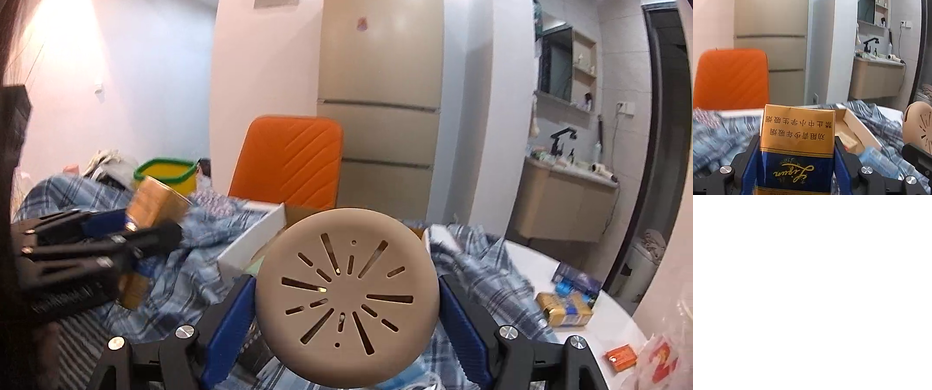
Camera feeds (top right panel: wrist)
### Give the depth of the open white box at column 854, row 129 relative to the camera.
40.7 centimeters

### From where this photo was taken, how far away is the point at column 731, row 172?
6.7 centimeters

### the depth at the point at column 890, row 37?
199.1 centimeters

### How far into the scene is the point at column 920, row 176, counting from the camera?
24.2 centimeters

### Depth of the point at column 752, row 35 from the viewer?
93.1 centimeters

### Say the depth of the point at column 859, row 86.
154.1 centimeters

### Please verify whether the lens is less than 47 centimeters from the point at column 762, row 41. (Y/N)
N

